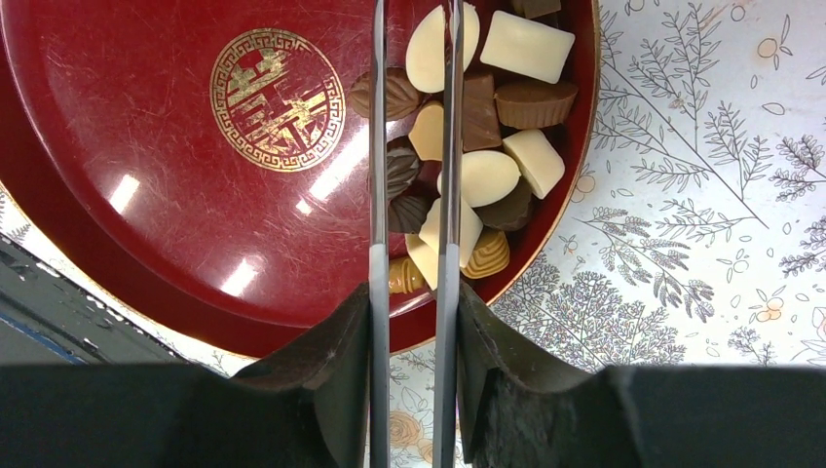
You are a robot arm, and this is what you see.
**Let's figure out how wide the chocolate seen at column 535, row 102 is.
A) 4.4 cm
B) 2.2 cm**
B

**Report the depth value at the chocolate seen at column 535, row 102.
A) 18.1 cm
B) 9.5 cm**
A

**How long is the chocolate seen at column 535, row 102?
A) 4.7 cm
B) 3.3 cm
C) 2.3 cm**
B

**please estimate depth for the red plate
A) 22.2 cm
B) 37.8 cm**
A

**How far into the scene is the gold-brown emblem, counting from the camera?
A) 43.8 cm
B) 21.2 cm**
B

